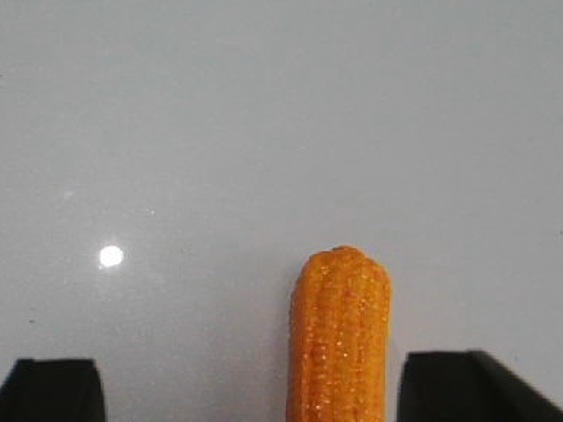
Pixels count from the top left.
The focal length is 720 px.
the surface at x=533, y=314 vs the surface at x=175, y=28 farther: the surface at x=175, y=28
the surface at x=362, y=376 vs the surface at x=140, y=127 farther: the surface at x=140, y=127
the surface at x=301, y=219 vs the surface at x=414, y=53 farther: the surface at x=414, y=53
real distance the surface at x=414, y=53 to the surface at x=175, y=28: 15.9 centimetres
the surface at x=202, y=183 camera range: 40.6 centimetres
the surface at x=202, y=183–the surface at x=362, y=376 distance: 15.4 centimetres
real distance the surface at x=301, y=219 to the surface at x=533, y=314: 12.7 centimetres
